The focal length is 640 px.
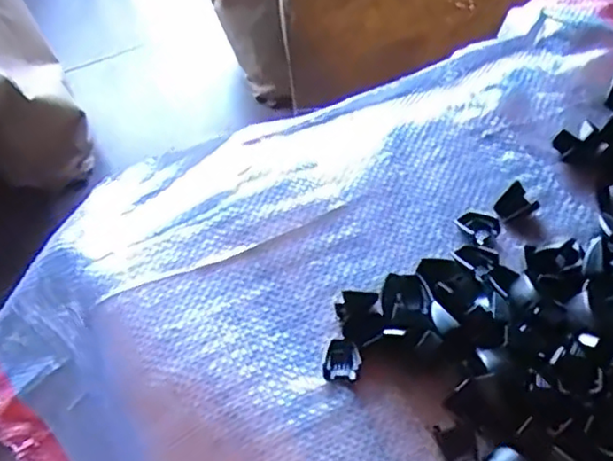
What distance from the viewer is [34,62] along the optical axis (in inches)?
51.19

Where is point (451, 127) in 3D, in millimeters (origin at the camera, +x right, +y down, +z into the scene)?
(97, -69, 430)

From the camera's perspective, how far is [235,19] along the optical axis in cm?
155.8

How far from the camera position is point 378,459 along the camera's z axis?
30.3 centimetres

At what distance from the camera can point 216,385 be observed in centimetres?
32.5

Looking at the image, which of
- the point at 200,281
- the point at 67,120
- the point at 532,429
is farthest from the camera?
the point at 67,120

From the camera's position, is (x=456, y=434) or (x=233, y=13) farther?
(x=233, y=13)

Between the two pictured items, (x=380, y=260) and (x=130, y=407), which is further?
(x=380, y=260)

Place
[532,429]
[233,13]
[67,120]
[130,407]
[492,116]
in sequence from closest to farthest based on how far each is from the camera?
[532,429]
[130,407]
[492,116]
[67,120]
[233,13]

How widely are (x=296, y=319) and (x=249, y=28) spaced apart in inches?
50.58

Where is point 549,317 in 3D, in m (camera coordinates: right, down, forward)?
(0.123, 0.044, 0.323)

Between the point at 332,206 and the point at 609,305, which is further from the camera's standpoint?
the point at 332,206

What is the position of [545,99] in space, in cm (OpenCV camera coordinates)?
(16.0, -8.8, 42.9)

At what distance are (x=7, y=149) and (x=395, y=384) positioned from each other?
124.3cm

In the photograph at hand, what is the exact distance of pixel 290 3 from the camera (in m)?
0.623

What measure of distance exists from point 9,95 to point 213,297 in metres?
1.001

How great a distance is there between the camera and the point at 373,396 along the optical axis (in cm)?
32.2

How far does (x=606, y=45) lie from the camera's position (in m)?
0.451

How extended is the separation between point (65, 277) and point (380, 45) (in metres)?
0.426

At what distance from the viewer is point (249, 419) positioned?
0.312m

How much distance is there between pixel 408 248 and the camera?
1.233 ft

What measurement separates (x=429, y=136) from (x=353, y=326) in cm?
15.5

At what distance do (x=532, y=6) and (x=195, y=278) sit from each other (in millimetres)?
352
